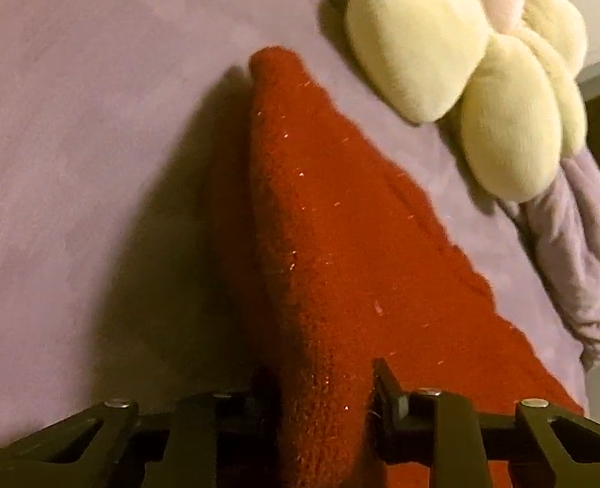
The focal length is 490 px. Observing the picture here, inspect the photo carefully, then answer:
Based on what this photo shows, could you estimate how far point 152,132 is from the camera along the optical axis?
201mm

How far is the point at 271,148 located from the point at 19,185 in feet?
0.289

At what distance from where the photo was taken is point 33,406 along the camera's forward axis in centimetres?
12.1

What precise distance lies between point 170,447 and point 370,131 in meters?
0.336

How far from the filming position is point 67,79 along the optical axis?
172 millimetres

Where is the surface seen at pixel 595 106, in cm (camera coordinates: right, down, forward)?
(229.5, -109.1, 320.0)

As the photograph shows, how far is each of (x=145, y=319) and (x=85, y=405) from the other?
0.041m

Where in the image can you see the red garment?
[314,240]

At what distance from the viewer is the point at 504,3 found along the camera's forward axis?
507 millimetres

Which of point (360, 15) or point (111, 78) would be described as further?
point (360, 15)

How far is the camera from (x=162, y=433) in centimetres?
8.9

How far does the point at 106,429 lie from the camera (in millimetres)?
84

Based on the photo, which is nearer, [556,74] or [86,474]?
[86,474]

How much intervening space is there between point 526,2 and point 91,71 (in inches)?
24.38

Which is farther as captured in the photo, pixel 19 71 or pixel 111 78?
pixel 111 78

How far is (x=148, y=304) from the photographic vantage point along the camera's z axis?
171mm

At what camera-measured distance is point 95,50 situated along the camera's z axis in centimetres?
18.8

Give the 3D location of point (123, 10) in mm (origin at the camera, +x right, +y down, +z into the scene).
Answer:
(-87, -114, 208)
